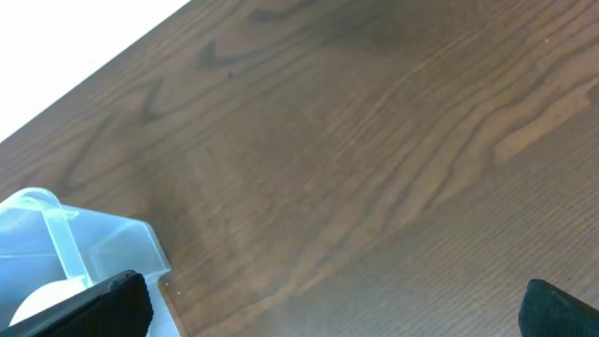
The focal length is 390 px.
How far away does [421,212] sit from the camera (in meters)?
0.36

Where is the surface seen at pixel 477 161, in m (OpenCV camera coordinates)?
(0.165, -0.007, 0.348)

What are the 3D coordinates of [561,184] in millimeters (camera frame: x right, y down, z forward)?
(232, 14, 325)

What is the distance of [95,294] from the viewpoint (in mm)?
88

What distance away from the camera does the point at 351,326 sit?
1.173 feet

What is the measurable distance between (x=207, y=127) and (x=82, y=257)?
0.605ft

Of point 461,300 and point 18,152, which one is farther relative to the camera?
point 18,152

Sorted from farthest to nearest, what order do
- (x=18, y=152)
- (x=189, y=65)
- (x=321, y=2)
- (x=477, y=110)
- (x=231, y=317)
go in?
(x=18, y=152) → (x=189, y=65) → (x=321, y=2) → (x=231, y=317) → (x=477, y=110)

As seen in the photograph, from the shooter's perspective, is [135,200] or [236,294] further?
[135,200]

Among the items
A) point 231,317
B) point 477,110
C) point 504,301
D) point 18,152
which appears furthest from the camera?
point 18,152

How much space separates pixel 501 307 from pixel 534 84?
205 millimetres

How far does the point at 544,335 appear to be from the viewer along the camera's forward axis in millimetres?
79

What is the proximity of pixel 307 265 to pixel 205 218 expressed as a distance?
120 millimetres

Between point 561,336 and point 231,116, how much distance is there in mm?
386

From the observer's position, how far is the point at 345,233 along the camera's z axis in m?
0.37

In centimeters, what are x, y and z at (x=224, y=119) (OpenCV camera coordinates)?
(-8.0, -5.3, 42.9)

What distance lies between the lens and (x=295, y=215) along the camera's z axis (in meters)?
0.39

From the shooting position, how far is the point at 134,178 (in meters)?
0.45

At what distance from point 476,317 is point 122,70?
46.5 cm

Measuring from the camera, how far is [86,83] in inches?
19.25

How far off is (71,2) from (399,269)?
15.90 inches

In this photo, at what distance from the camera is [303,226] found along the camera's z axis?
386mm
